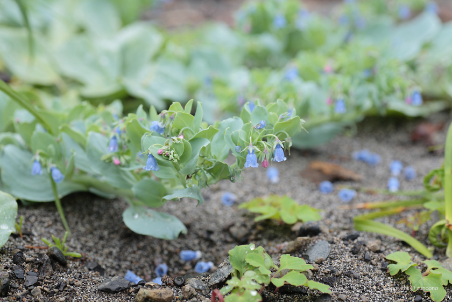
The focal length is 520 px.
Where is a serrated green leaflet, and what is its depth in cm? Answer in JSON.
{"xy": [400, 261], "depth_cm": 28.0}
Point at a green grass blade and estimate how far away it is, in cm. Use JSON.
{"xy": [390, 233], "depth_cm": 31.6}
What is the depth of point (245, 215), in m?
0.35
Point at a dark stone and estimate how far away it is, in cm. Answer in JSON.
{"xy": [114, 285], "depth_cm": 27.8}
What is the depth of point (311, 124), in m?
0.42
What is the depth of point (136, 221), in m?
0.30
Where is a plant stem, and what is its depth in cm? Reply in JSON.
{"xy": [59, 205], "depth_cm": 31.3}
